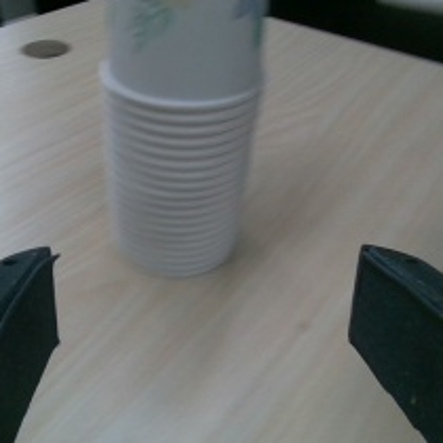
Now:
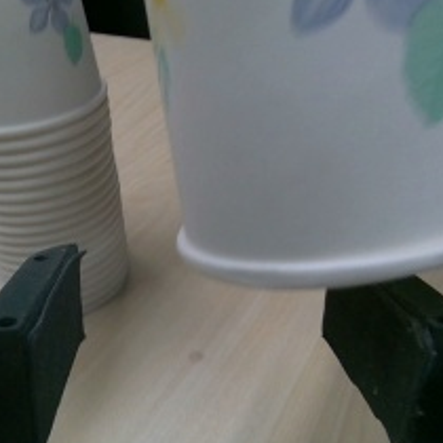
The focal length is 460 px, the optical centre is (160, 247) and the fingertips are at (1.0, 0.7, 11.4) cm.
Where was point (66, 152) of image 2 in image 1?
[224, 131]
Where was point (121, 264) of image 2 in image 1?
[234, 233]
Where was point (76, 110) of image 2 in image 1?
[243, 94]
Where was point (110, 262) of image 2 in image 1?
[229, 231]
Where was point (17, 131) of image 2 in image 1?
[189, 106]
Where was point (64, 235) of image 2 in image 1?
[200, 203]
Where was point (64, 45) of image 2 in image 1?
[252, 31]
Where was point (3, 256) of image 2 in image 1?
[134, 214]
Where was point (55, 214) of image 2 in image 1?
[199, 183]
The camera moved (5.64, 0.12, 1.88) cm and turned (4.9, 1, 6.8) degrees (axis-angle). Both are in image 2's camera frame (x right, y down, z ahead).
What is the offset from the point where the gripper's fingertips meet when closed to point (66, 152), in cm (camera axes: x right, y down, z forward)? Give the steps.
Match in image 1: (224, 131)
Lens distortion: small
Corrected for the turn = (224, 131) rotated by (-4.9, -1, -6.8) degrees = (203, 166)
Parallax in x = 203 − 66 = 137 px
Pixels from centre = 203 − 160 = 43 px
Depth = (focal length × move right − pixels from centre × move ahead) / parallax = (460 × 5.64 − 43 × 1.88) / 137 = (2594.4 − 80.84) / 137 = 2513.56 / 137 = 18.3 cm
Right of the camera = (x − centre x) × depth / focal length = (66 − 160) × 18.3 / 460 = -3.7 cm
Down from the camera = (y − centre y) × depth / focal length = (152 − 247) × 18.3 / 460 = -3.8 cm
Offset = (right, down, depth) − fingertips = (-3.7, -3.8, 18.3) − (1.0, 0.7, 11.4) = (-4.7, -4.5, 6.9) cm
Would closing now pinch that exact spot? no
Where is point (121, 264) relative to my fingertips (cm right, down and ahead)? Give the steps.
Match in image 1: (234, 233)
Lens distortion: small
Corrected for the turn = (234, 233) rotated by (-4.9, -1, -6.8) degrees = (226, 264)
Parallax in x = 226 − 121 = 105 px
Pixels from centre = 226 − 160 = 66 px
Depth = (focal length × move right − pixels from centre × move ahead) / parallax = (460 × 5.64 − 66 × 1.88) / 105 = (2594.4 − 124.08) / 105 = 2470.32 / 105 = 23.5 cm
Right of the camera = (x − centre x) × depth / focal length = (121 − 160) × 23.5 / 460 = -2.0 cm
Down from the camera = (y − centre y) × depth / focal length = (264 − 247) × 23.5 / 460 = 0.9 cm
Offset = (right, down, depth) − fingertips = (-2.0, 0.9, 23.5) − (1.0, 0.7, 11.4) = (-3.0, 0.2, 12.1) cm
Would closing now pinch that exact spot? no
